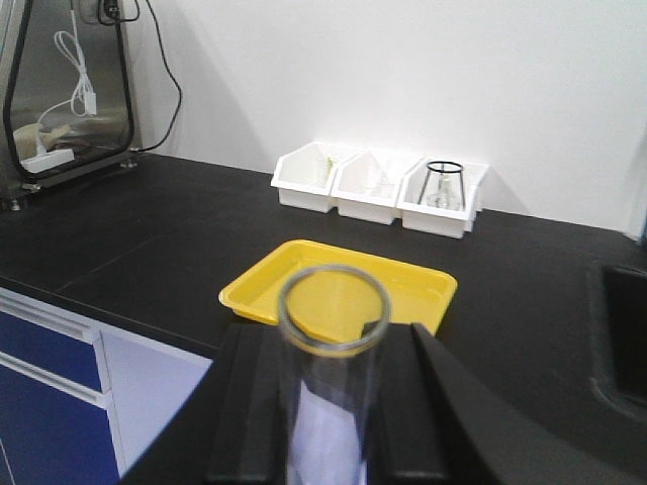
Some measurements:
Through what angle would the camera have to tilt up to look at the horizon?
26°

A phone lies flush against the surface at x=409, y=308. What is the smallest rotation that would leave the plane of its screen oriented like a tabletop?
5°

